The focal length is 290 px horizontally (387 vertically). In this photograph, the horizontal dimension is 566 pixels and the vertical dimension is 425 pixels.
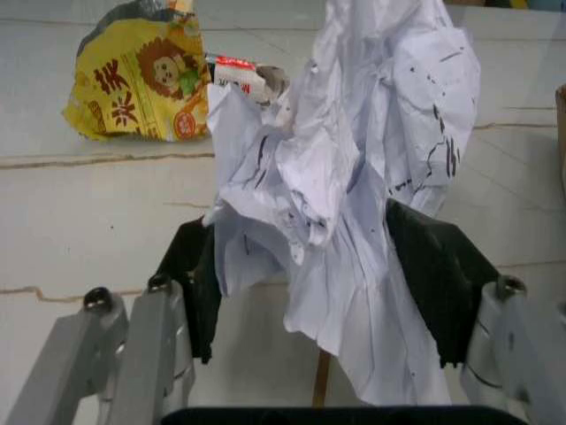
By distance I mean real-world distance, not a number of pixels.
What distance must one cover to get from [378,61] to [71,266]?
157mm

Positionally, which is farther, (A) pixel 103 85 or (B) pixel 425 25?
(A) pixel 103 85

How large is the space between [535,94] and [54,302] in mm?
372

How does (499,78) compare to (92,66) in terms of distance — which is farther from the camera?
(499,78)

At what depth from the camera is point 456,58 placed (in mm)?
137

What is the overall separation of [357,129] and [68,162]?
0.18 metres

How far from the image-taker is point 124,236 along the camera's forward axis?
0.14 metres

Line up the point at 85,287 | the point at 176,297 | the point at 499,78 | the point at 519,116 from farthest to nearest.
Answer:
the point at 499,78 > the point at 519,116 > the point at 85,287 > the point at 176,297

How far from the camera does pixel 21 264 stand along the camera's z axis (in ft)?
0.42

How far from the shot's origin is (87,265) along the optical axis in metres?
0.13

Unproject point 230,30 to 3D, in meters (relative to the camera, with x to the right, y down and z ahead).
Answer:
(-0.069, -0.189, 0.385)

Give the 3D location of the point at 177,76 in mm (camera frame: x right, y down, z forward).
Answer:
(-71, -72, 196)

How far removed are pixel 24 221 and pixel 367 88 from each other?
0.18 m

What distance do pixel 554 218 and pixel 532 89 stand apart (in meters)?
0.18

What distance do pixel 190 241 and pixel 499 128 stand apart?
23.3 centimetres

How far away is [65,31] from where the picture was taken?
14.78 inches

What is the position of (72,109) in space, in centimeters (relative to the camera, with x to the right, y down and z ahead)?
(-13.3, -5.2, 18.1)

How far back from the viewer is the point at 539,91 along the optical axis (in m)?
0.26

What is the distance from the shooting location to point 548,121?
22.3 centimetres

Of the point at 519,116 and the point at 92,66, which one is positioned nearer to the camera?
the point at 92,66

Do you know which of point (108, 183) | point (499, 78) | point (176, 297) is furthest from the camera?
point (499, 78)

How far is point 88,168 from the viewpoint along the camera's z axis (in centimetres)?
17.6

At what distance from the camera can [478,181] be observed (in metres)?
0.17
